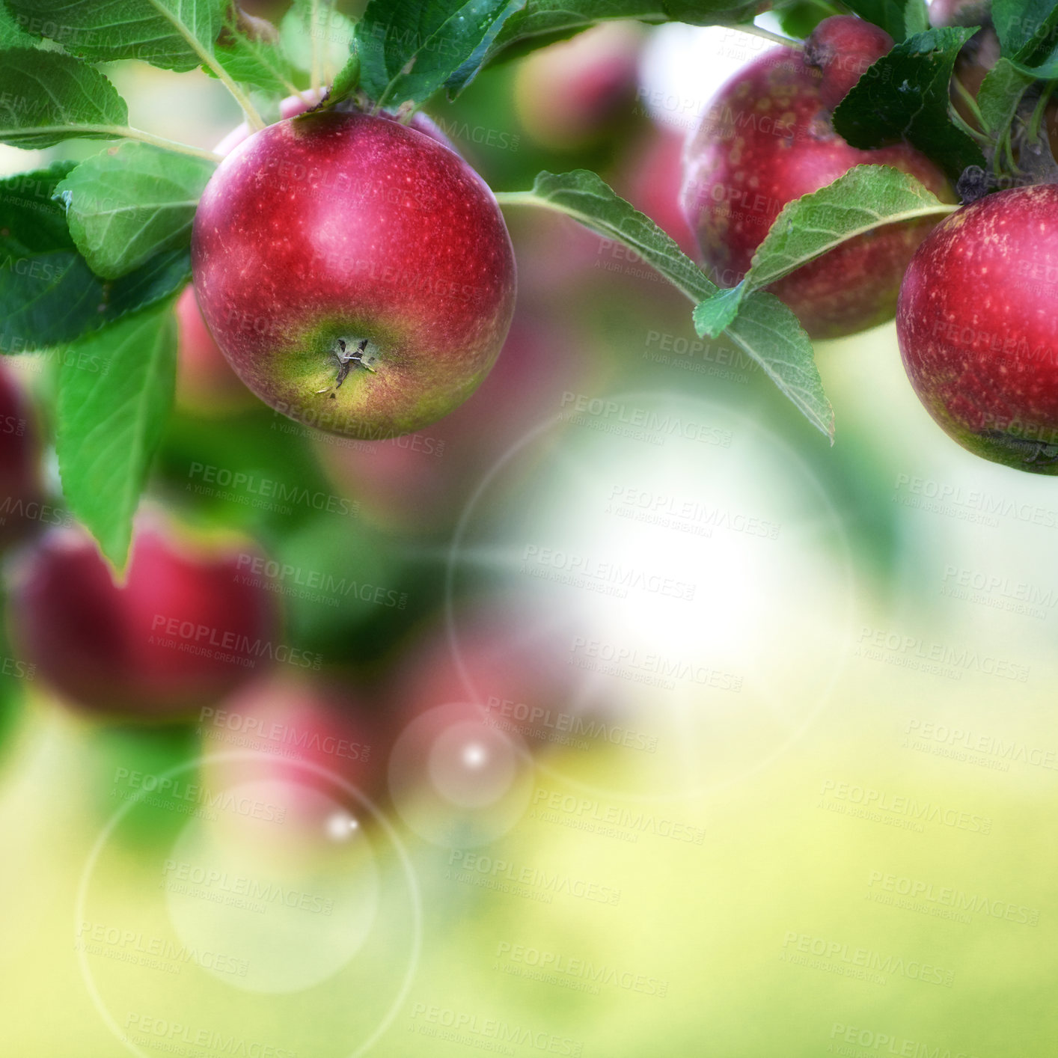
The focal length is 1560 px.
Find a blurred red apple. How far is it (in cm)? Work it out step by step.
Position in the image: (782, 168)
Edge pixels: (723, 88), (879, 322)
Size in pixels = √((879 − 723)² + (322 − 88)²) = 281 px
Actual size ≈ 6.8 cm
Depth = focal length × actual size / size in pixels = 1560 × 6.8 / 281 = 37.8 cm
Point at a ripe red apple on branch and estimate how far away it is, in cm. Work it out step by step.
Position in the image: (353, 271)
Edge pixels: (236, 147), (468, 395)
Size in pixels = √((468 − 236)² + (395 − 147)²) = 340 px
Actual size ≈ 7.3 cm
Depth = focal length × actual size / size in pixels = 1560 × 7.3 / 340 = 33.5 cm
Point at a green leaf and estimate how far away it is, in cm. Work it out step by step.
Position in the image: (680, 271)
Edge pixels: (541, 173), (833, 414)
Size in pixels = √((833 − 541)² + (414 − 173)²) = 379 px
Actual size ≈ 8.1 cm
Depth = focal length × actual size / size in pixels = 1560 × 8.1 / 379 = 33.3 cm
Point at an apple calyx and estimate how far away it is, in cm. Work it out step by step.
Position in the image: (352, 360)
Edge pixels: (319, 393), (370, 340)
Size in pixels = √((370 − 319)² + (393 − 340)²) = 74 px
Actual size ≈ 1.6 cm
Depth = focal length × actual size / size in pixels = 1560 × 1.6 / 74 = 33.7 cm
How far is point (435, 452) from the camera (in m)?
0.471
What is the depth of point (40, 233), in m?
0.346
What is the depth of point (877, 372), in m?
0.523
